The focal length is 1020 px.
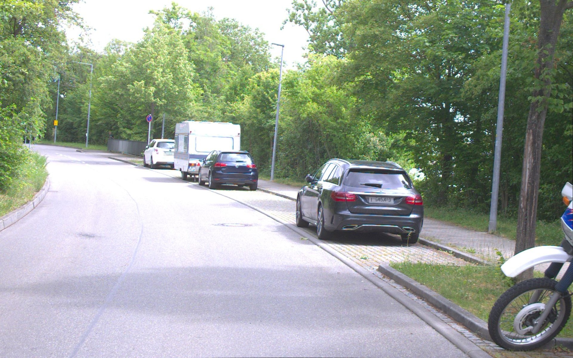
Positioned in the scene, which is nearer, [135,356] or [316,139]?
[135,356]

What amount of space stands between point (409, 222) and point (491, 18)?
30.1 ft

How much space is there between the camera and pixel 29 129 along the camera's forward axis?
2469 centimetres

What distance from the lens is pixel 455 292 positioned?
35.4 ft

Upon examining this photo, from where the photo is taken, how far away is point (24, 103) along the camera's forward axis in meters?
29.0

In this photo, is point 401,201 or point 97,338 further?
point 401,201

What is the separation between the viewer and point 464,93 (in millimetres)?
25186

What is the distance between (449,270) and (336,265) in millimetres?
1861

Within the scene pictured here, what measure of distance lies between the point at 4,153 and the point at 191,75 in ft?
121

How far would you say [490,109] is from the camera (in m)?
25.4

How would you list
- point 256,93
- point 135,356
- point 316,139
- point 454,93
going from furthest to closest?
point 256,93, point 316,139, point 454,93, point 135,356

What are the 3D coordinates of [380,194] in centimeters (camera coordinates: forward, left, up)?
(1743, -162, -33)

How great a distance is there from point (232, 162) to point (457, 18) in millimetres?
13812

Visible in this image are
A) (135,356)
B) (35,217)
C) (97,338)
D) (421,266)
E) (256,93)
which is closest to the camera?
(135,356)

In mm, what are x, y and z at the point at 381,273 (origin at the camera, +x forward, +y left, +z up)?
(13640, -1296, -1296)

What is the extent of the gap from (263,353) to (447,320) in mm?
2294

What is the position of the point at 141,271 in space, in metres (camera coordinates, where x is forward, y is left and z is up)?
(13.53, 1.89, -1.26)

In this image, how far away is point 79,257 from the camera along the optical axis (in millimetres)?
14997

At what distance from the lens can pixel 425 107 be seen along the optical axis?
28755 mm

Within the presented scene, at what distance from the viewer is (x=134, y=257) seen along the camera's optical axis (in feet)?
49.8

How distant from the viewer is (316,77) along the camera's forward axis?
3988cm

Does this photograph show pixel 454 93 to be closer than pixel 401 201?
No

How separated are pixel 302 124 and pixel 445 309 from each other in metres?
34.7
